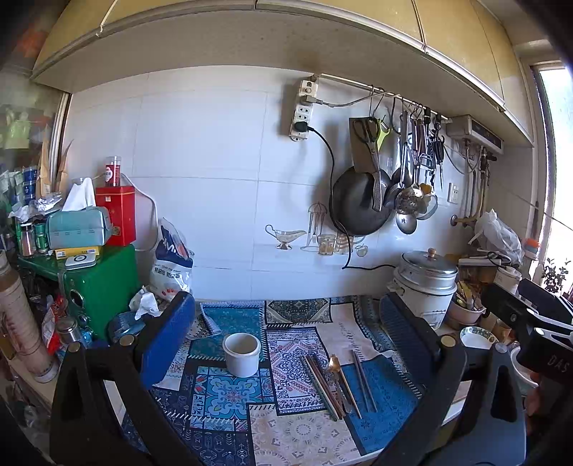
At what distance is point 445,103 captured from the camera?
20.67 inches

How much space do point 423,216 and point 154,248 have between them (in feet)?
3.057

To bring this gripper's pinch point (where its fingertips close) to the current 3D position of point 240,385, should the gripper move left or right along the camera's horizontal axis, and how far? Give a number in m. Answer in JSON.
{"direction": "left", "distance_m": 0.111}

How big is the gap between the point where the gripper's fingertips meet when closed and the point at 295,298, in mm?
663

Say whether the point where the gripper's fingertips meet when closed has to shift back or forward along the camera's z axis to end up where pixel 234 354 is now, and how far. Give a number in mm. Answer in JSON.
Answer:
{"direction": "forward", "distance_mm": 299}

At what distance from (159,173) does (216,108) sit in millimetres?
271

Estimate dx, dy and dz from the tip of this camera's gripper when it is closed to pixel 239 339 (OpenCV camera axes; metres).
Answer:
(-0.118, 0.235, 0.364)

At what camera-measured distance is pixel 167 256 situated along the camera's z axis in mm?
550

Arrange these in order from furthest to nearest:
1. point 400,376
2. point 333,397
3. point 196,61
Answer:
point 196,61
point 400,376
point 333,397

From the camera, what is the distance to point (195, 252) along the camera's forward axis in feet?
2.204

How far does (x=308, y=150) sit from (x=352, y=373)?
0.662 metres

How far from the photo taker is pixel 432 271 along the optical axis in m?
0.571

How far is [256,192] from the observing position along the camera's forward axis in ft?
2.156

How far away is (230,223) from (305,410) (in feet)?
1.841

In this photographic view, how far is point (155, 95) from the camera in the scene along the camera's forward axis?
52.6 centimetres

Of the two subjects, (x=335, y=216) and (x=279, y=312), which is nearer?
(x=335, y=216)

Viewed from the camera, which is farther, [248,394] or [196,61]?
[196,61]

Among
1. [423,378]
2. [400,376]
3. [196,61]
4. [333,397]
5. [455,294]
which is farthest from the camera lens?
[455,294]

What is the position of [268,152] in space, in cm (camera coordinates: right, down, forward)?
(-5.6, -23.6, 63.3)

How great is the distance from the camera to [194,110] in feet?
1.856

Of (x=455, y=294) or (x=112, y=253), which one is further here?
(x=455, y=294)

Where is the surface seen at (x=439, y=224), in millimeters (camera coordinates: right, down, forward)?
(659, -27, 785)

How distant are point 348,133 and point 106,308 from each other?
0.889 metres

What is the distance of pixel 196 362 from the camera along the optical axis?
1.542 feet

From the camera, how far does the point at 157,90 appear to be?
1.714 feet

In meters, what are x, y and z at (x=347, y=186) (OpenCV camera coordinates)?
(0.177, -0.129, 0.615)

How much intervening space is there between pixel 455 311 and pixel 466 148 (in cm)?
66.6
